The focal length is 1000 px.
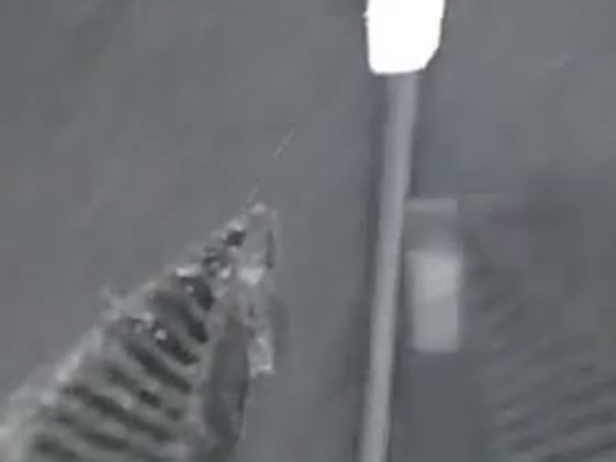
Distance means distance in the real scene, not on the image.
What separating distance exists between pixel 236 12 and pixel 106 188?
35mm

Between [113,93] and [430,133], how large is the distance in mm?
51

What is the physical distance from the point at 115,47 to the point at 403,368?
0.07 m

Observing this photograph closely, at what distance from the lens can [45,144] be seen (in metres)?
0.16

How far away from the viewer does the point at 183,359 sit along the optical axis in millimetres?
101

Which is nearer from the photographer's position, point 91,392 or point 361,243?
point 91,392

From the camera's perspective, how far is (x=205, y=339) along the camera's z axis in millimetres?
104

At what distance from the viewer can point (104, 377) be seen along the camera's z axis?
0.10 meters

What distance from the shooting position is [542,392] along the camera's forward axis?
9.5cm

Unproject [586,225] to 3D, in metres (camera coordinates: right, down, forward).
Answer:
(0.049, -0.001, 0.173)

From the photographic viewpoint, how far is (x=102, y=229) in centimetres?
16.3

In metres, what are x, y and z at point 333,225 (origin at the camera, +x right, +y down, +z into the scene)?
(0.004, -0.001, 0.167)

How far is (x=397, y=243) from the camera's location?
166 millimetres

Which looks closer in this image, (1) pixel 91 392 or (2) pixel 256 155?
(1) pixel 91 392

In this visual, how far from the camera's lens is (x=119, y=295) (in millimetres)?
166

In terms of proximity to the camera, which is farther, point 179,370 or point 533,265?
point 533,265

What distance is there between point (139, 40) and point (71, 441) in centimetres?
7.8
